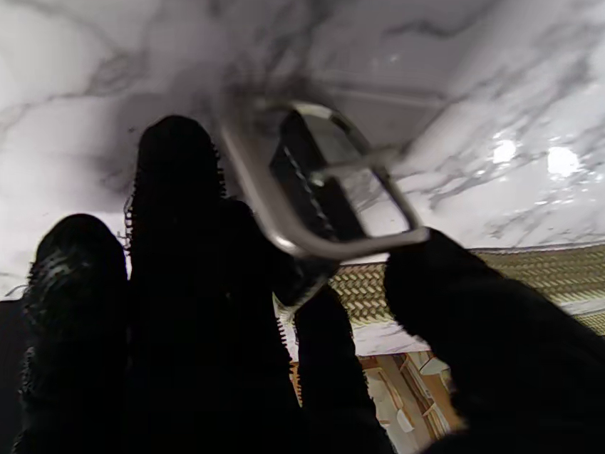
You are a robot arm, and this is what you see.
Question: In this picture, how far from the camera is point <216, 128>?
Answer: 3.9 in

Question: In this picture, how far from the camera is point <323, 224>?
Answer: 3.3 in

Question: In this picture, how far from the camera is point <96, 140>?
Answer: 3.7 in

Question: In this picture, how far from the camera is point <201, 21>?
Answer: 2.8 in

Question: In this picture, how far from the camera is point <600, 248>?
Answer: 10.1 in

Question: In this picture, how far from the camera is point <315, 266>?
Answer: 3.3 in

